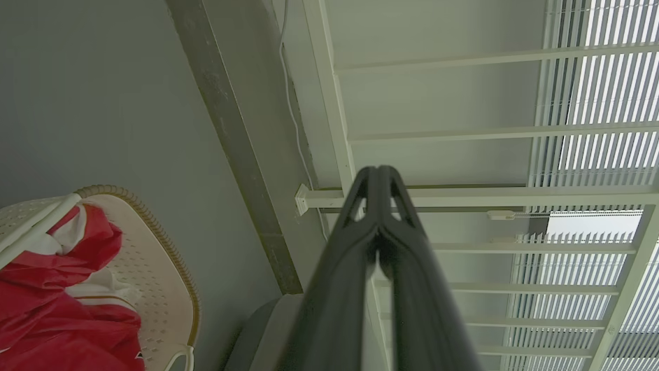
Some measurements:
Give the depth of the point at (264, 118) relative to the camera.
About 850 mm from the camera.
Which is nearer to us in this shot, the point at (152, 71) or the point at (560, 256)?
The point at (152, 71) is the nearer one.
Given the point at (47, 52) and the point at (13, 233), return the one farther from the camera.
The point at (47, 52) is the farther one.
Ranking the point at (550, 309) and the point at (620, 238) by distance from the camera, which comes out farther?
The point at (550, 309) sits farther back.
